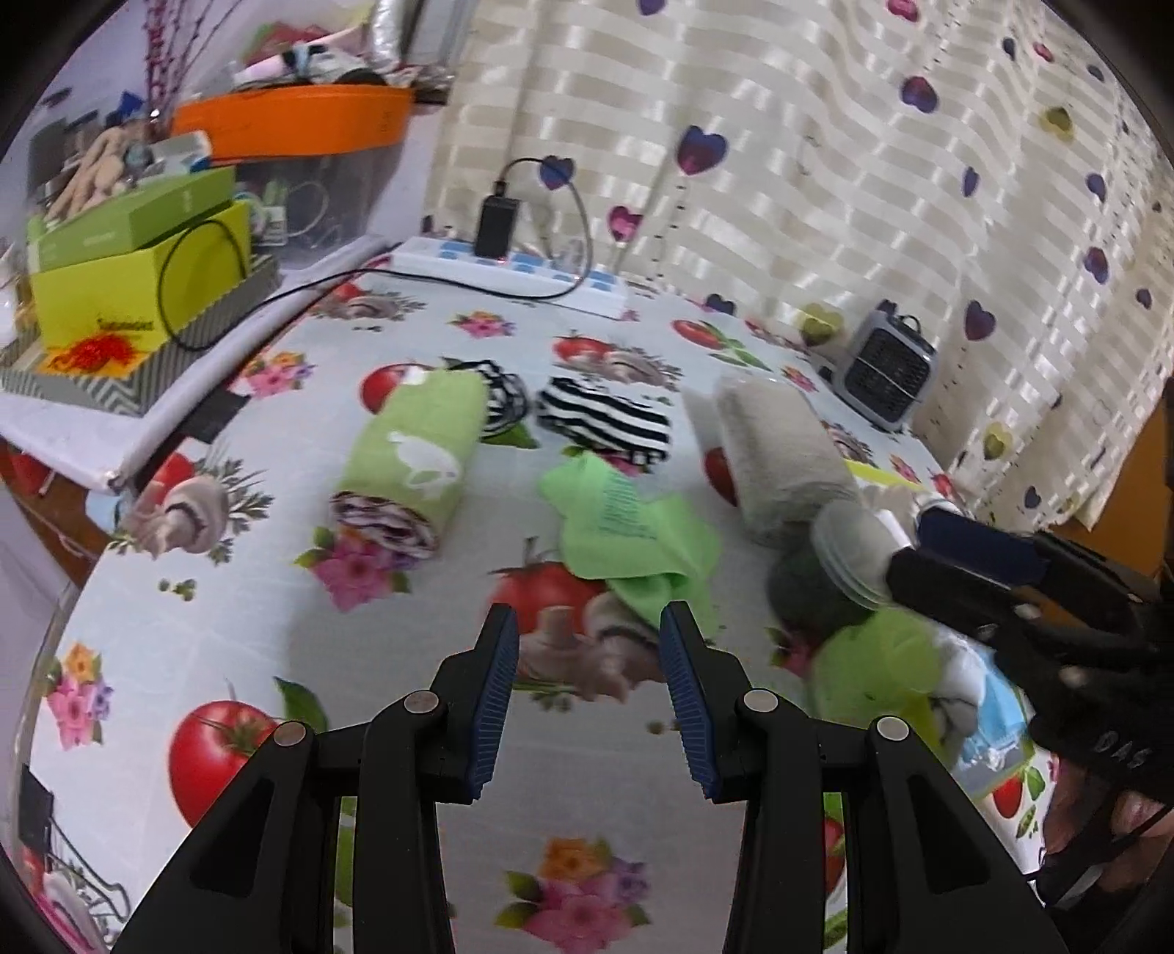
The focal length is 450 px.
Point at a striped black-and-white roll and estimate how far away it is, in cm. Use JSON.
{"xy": [596, 419], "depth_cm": 26.7}
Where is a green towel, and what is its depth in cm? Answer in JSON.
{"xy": [654, 551], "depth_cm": 22.0}
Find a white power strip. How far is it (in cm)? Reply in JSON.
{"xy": [523, 276], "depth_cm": 42.0}
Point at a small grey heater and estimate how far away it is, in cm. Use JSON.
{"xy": [882, 379], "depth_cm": 46.5}
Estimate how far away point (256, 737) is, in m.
0.125
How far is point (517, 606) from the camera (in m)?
0.204
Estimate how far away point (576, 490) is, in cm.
26.2
